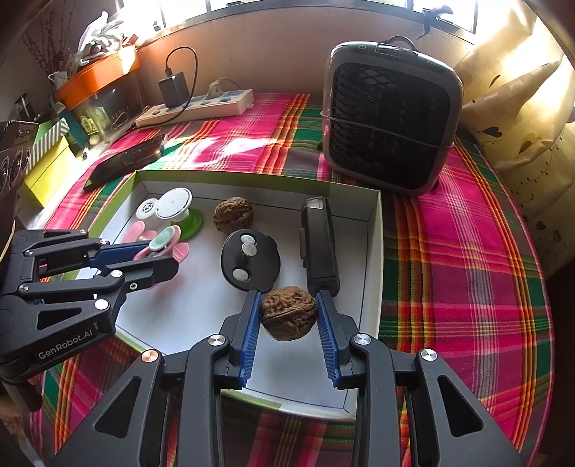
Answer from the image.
The surface at 317,175 is how far from the camera?
Answer: approximately 8.5 inches
In this picture, how far from the camera is the surface at 231,388?
Answer: approximately 2.5 inches
What distance separates the surface at 350,381 from the surface at 317,175?
Answer: approximately 7.4 inches
As seen in the photo, which lies farther from the camera: the surface at 276,250 or the surface at 123,149?
Answer: the surface at 123,149
